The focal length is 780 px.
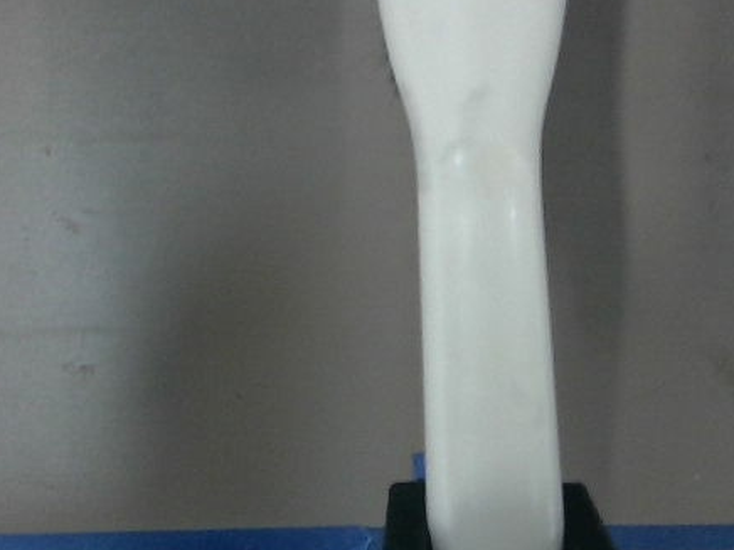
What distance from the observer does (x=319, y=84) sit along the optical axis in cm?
23.6

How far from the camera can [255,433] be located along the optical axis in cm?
25.3

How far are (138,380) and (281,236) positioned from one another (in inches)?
2.53

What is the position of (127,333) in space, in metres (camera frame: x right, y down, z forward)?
(-0.074, 0.018, 0.250)

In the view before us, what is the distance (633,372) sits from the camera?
0.809ft

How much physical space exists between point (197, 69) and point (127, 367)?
9.5 cm

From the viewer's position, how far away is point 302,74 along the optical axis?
0.773 ft

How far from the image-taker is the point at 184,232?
0.801 ft

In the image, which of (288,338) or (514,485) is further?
(288,338)

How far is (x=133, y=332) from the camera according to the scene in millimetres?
249

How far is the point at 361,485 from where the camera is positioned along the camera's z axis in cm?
25.5

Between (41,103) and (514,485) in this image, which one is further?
(41,103)

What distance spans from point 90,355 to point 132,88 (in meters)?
0.084

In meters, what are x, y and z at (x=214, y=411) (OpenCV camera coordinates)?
(-0.048, 0.043, 0.253)

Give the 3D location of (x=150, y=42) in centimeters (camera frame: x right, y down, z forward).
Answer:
(-6.4, -6.9, 23.6)

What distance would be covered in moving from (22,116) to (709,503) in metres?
0.249

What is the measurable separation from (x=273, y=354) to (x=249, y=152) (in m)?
0.063

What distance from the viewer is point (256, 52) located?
0.235 meters

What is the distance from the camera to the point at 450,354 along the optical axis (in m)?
0.154

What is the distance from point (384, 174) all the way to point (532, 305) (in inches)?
3.85

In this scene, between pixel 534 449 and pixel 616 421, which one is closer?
pixel 534 449
